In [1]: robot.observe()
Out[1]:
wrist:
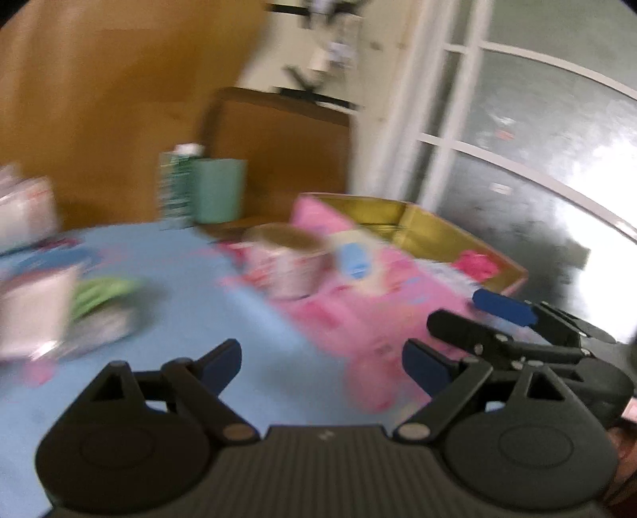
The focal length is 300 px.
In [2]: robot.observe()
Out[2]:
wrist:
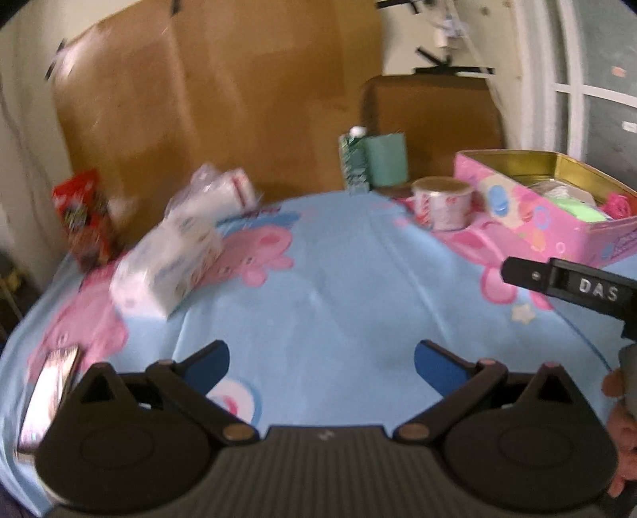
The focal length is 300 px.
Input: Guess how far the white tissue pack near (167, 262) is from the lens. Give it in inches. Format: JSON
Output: {"answer_in": 11.4}
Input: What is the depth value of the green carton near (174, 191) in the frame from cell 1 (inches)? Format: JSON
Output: {"answer_in": 15.4}
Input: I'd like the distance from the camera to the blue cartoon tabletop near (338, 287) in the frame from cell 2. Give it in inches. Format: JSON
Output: {"answer_in": 11.8}
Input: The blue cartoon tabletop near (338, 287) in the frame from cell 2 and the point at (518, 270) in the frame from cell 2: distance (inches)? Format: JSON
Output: {"answer_in": 7.0}
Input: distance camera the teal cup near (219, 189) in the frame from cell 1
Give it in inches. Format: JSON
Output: {"answer_in": 16.8}
